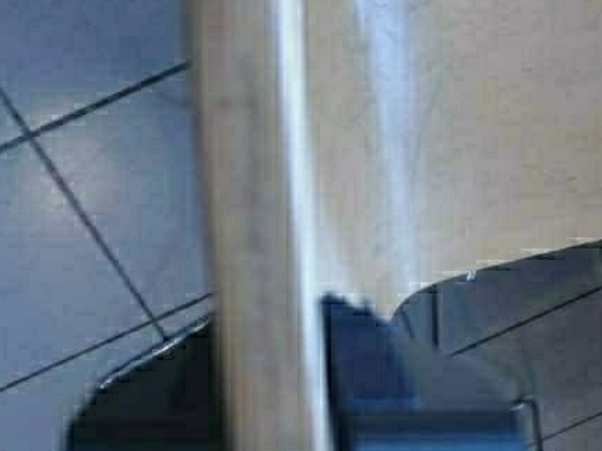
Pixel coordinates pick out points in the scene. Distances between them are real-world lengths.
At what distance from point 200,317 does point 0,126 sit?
326mm

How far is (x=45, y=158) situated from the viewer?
955 mm

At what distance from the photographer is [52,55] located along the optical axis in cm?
89.7

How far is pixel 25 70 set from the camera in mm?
899

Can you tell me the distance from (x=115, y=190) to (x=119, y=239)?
62 mm

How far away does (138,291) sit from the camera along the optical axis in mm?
1067

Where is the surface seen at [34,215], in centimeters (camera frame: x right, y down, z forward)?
(-28.2, -1.0, 98.6)

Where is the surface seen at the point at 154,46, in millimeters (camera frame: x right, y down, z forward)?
(-142, -173, 912)

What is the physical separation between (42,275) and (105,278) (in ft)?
0.223

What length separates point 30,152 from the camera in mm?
947

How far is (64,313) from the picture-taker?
1062 mm

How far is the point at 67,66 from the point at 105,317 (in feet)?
1.022

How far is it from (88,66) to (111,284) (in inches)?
10.36

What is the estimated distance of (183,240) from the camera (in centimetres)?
104.1

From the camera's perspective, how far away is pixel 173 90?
3.090 feet

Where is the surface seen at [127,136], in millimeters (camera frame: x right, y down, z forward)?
(-177, -91, 957)

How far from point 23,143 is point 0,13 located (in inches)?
5.31

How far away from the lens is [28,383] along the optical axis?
3.629ft
